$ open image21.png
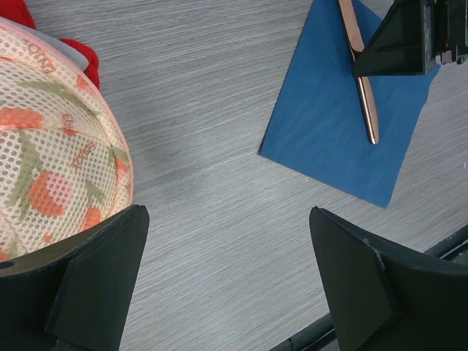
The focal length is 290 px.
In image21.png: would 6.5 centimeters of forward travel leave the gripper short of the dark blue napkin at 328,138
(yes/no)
Yes
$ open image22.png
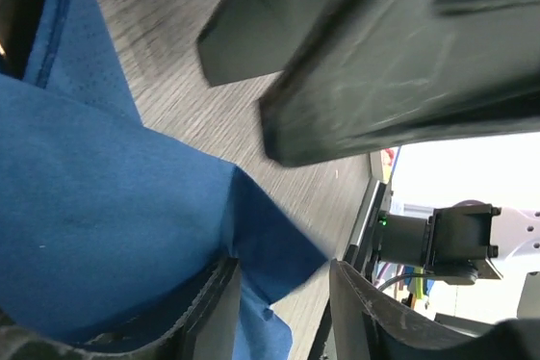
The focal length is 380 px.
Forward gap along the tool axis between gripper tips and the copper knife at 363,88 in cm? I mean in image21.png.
20.1 centimeters along the approach axis.
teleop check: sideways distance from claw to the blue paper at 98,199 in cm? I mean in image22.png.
It comes to 4.3 centimeters left.
